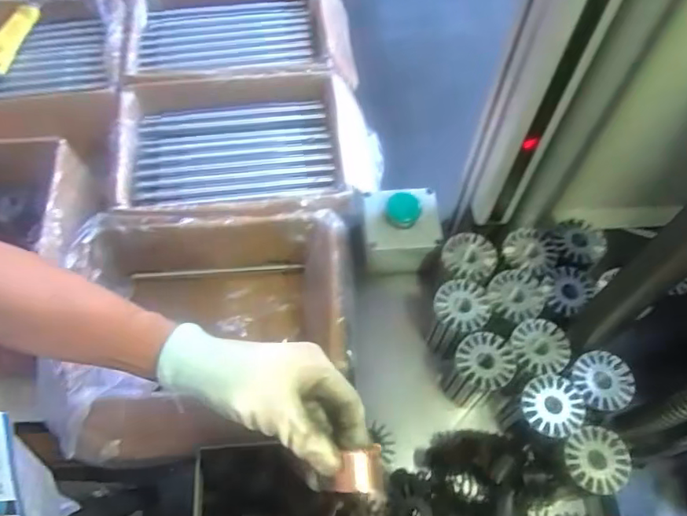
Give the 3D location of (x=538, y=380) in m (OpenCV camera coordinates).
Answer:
(0.174, 0.109, 0.497)

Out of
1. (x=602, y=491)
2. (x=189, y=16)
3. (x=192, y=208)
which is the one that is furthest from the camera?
(x=189, y=16)

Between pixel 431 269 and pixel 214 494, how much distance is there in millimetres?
327

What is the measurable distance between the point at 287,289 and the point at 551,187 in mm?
352

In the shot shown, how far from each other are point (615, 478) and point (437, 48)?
61.03 inches

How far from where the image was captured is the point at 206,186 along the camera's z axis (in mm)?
689

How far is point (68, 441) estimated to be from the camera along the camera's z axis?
21.13 inches

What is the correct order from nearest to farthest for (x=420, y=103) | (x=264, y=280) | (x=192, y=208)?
1. (x=192, y=208)
2. (x=264, y=280)
3. (x=420, y=103)

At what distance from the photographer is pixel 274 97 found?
2.581ft

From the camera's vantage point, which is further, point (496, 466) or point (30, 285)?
point (496, 466)

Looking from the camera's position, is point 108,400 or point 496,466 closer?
point 496,466

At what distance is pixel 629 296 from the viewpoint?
1.398 ft

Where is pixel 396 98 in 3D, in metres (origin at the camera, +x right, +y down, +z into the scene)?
(0.170, -0.510, 1.782)

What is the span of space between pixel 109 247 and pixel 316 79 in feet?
1.147

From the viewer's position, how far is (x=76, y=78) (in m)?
0.771

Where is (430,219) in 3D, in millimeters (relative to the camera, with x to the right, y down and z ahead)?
(92, -40, 589)

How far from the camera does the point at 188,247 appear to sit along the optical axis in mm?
691

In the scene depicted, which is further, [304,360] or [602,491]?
[602,491]

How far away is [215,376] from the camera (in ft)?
1.289

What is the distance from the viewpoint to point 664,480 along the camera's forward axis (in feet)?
1.628

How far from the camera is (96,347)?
1.364 ft

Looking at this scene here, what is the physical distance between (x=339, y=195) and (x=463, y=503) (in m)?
0.360

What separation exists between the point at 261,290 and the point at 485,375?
0.336 m
